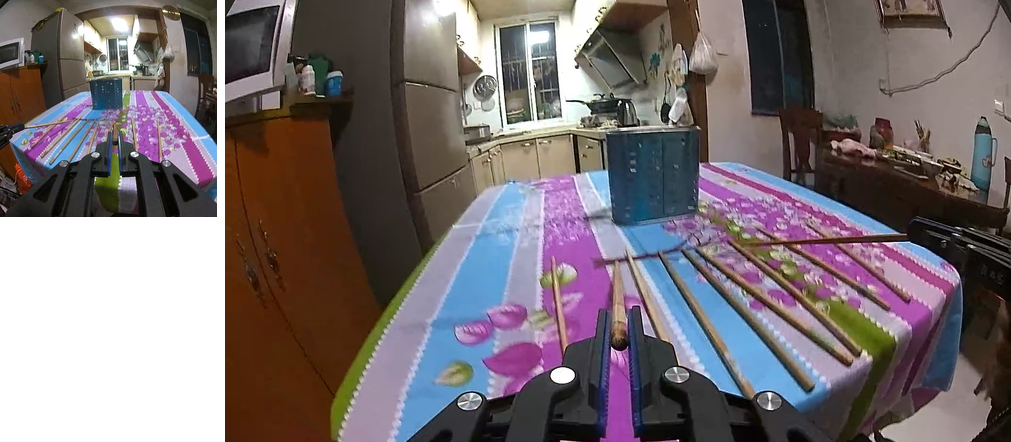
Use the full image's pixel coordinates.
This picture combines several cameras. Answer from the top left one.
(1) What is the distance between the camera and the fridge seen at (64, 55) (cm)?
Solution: 94.7 centimeters.
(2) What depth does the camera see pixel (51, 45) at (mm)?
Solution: 874 millimeters.
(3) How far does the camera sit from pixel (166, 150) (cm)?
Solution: 20.3 centimeters.
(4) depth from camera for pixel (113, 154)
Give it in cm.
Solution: 22.0 centimeters.
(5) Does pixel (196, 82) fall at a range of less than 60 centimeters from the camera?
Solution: Nope.
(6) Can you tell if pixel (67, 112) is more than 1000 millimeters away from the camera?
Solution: Nope.
